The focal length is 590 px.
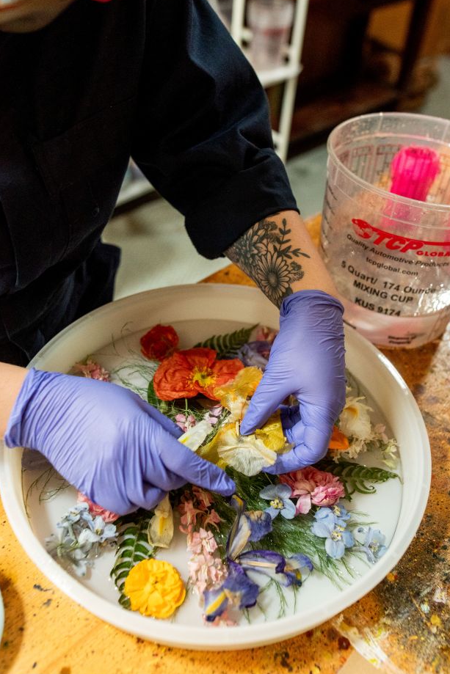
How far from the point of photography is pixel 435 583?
0.65 metres

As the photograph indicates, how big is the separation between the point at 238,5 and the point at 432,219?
1.69m

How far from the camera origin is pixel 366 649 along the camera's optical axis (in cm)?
59

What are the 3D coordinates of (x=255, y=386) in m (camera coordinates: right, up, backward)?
(0.04, -0.07, -0.79)

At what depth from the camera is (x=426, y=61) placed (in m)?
4.06

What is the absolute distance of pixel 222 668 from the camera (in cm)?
57

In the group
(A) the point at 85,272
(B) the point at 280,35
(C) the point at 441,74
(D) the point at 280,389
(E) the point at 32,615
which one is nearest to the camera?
(E) the point at 32,615

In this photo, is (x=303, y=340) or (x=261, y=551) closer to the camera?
(x=261, y=551)

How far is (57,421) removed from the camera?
65 cm

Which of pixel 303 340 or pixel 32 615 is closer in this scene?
pixel 32 615

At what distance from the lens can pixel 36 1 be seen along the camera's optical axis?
1.68 feet

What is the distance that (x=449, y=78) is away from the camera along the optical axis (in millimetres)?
4060

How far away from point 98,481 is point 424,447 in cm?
39

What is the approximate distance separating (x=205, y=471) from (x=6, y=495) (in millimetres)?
210

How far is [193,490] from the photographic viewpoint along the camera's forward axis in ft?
2.26

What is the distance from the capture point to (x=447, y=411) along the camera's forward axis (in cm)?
84

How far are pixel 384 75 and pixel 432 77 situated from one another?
0.61 metres

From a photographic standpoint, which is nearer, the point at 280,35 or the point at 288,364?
the point at 288,364

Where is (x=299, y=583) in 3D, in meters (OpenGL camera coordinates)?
(0.08, -0.26, -0.62)

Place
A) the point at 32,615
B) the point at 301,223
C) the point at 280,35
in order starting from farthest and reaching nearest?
the point at 280,35
the point at 301,223
the point at 32,615

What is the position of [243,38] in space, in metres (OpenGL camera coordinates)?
(0.07, 1.20, -2.35)

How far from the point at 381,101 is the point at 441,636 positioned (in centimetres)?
321

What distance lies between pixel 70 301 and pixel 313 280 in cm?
42
